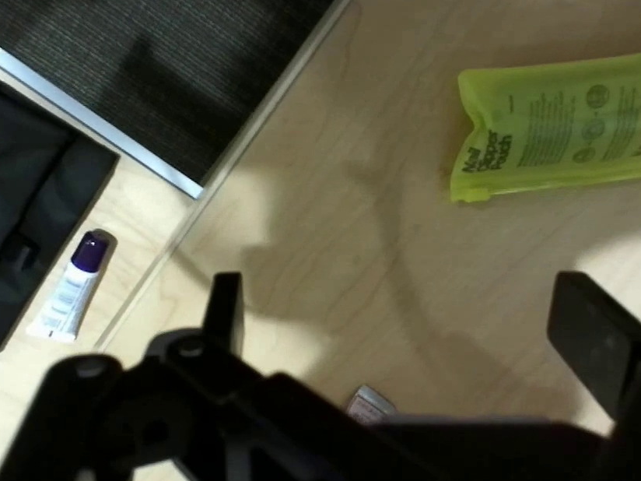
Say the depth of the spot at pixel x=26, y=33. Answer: Its depth is about 92.5cm.
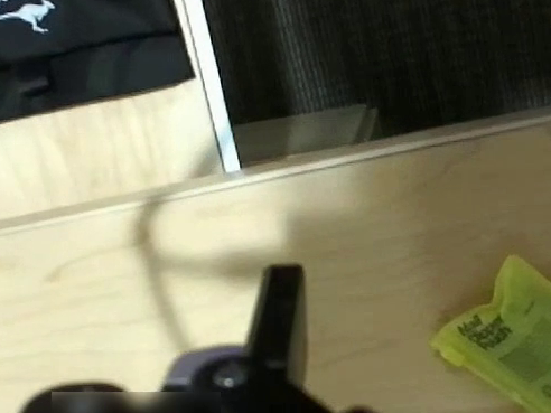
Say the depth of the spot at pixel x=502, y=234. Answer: Its depth is about 36.8cm.
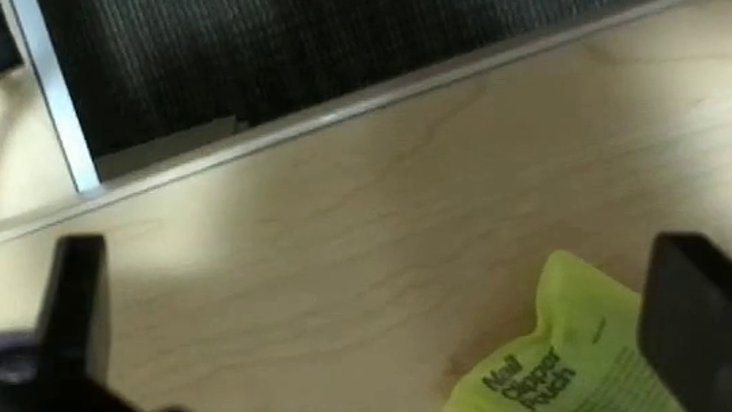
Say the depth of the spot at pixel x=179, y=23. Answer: Its depth is about 103.9cm.
